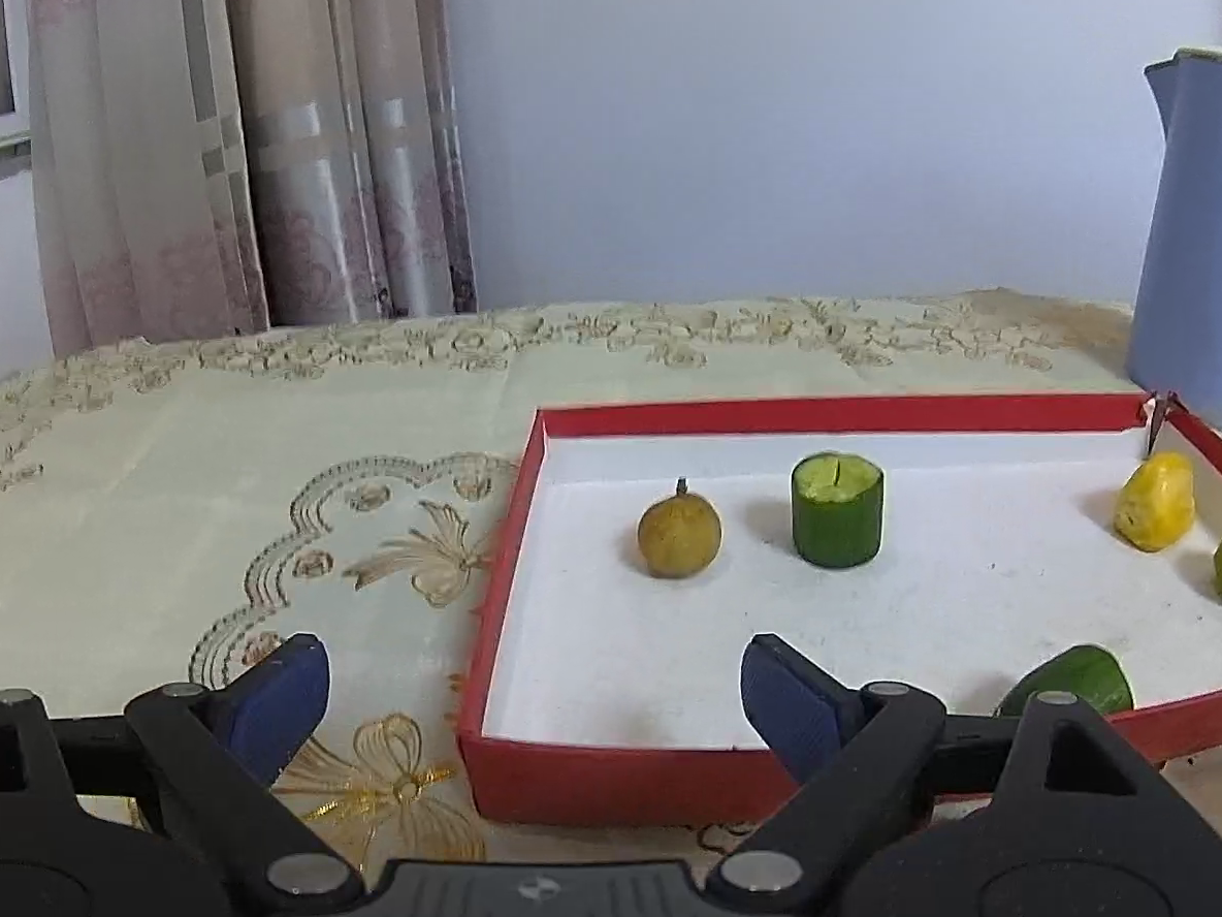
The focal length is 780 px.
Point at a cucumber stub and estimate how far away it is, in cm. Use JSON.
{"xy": [836, 508], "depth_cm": 25.2}
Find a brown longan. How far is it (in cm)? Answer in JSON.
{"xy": [677, 535], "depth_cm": 26.4}
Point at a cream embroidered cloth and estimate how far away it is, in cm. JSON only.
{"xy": [77, 497], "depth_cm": 37.2}
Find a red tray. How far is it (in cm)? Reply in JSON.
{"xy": [851, 412], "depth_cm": 32.2}
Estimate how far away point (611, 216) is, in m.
1.19
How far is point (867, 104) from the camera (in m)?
0.95
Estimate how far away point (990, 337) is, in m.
0.47
